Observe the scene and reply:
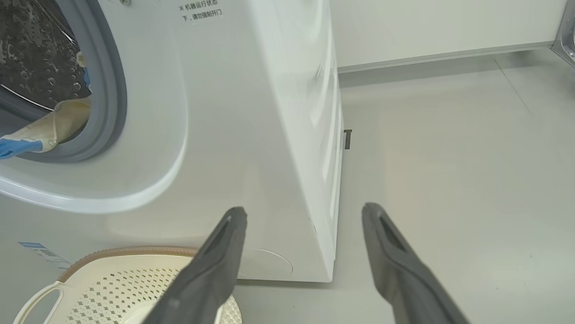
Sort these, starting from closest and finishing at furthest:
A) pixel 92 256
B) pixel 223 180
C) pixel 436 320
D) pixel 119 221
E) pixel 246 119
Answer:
pixel 436 320 < pixel 246 119 < pixel 223 180 < pixel 119 221 < pixel 92 256

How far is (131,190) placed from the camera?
395 millimetres

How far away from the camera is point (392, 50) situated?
758mm

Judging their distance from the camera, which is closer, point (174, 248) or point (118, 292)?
point (174, 248)

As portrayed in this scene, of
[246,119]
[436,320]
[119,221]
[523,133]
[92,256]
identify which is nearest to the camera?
[436,320]

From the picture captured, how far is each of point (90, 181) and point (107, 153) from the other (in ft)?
0.251

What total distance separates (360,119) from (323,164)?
42.6 cm

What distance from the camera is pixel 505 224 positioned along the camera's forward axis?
18.49 inches

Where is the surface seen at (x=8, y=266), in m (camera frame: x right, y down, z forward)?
(-0.672, 0.249, 0.693)

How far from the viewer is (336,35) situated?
747mm

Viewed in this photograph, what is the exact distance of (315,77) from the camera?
0.376 metres

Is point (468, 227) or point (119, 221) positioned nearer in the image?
point (119, 221)

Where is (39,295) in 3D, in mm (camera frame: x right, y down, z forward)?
(-372, 200, 432)

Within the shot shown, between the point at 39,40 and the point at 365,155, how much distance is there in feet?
2.121

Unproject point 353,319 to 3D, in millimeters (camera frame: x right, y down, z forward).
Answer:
(100, 241, 426)

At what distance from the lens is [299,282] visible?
49.4 cm

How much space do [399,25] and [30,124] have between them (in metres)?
0.750

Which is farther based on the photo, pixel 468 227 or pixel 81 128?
pixel 468 227

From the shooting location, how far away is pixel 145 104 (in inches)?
11.50

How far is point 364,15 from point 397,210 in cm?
47.7

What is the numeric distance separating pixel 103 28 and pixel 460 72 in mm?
882

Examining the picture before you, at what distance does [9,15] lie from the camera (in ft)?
1.473

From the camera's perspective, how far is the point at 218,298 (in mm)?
81
